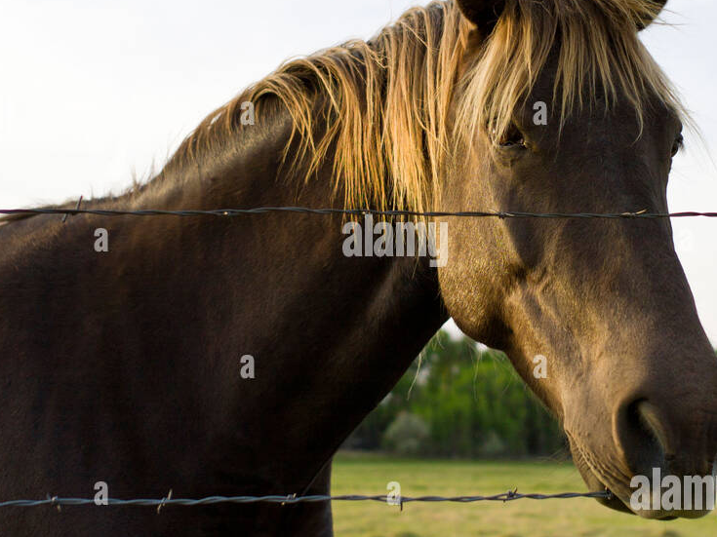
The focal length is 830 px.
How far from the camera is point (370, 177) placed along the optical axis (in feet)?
8.41

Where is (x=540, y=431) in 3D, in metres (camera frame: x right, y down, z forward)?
(6.95, 6.19, 31.33)

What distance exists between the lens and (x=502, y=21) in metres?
2.40

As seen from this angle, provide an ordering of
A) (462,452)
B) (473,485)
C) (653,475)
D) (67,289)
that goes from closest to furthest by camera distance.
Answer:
(653,475)
(67,289)
(473,485)
(462,452)

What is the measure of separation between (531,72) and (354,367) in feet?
3.22

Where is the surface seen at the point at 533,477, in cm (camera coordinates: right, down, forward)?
(903, 1078, 4254)

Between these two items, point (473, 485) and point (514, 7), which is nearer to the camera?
point (514, 7)

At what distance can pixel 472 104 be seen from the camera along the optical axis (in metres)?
2.34

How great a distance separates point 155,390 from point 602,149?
1.47 meters

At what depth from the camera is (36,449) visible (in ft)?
7.85

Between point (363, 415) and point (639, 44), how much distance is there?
54.0 inches

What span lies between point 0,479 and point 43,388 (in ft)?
0.90

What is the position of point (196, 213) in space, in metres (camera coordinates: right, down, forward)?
(-0.48, -0.16, 2.51)

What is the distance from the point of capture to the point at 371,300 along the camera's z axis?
2.50 m

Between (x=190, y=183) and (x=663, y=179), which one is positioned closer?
(x=663, y=179)

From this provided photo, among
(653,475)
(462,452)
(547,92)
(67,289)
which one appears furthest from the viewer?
(462,452)

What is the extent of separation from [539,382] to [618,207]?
518mm

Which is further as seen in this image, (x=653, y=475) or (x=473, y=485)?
(x=473, y=485)

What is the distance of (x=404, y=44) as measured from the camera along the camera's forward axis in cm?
267

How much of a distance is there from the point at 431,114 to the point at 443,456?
5817cm

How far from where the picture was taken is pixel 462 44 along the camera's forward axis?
250cm

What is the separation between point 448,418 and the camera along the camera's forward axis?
2184 inches

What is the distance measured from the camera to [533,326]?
2178 mm
